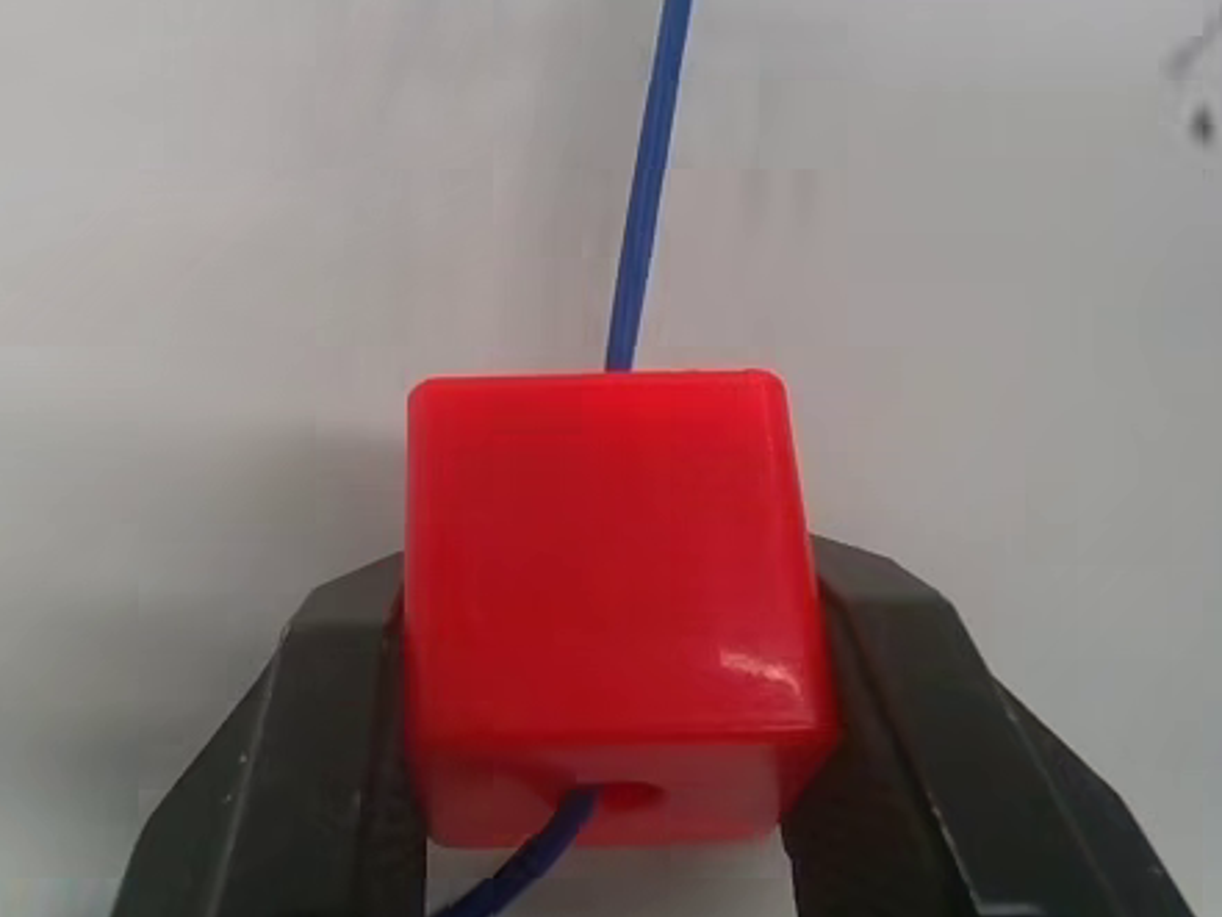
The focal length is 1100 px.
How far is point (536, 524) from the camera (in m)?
0.078
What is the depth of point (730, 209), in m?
0.117
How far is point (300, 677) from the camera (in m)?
0.072
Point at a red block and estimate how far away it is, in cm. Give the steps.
Position in the image: (613, 602)
Opposite edges: (404, 615), (814, 603)
Apparent size = √((814 − 404)² + (615 − 603)²) = 410 px
True size ≈ 2.8 cm
Depth = focal length × true size / apparent size = 1100 × 2.8 / 410 = 7.5 cm
